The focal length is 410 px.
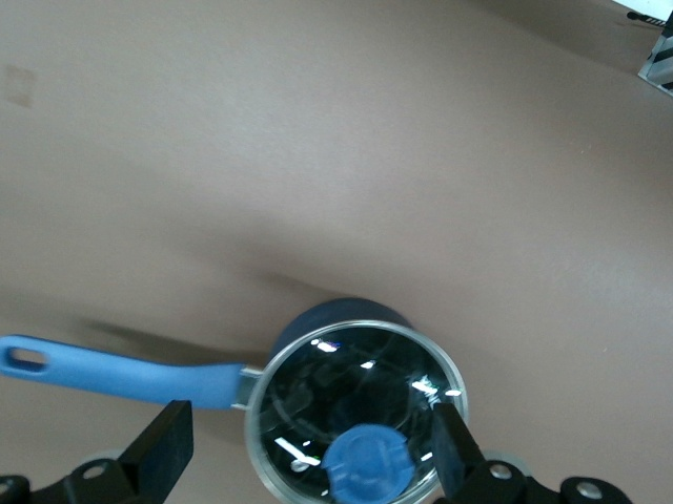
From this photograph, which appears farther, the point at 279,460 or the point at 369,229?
the point at 369,229

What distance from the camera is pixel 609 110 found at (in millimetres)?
381

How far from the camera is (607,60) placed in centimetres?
37.3

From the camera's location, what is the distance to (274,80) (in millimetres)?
353

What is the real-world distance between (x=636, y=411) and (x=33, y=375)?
0.572m

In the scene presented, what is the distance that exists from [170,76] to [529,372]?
1.463 ft

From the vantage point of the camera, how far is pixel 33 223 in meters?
0.354

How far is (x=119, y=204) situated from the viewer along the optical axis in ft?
1.175

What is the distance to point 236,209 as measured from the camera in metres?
0.369

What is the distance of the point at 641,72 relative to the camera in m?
0.376

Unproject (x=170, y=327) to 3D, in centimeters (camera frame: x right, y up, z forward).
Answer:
(-15.8, -6.6, 38.1)

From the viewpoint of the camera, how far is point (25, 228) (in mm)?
354

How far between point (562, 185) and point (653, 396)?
10.31 inches

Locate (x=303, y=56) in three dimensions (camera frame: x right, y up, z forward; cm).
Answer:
(-3.2, 17.4, 35.1)

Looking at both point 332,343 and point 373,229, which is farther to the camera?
point 373,229

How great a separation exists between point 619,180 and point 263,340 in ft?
1.247

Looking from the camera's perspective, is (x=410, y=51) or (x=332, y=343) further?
(x=410, y=51)

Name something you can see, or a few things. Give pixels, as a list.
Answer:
- glass lid [358, 404]
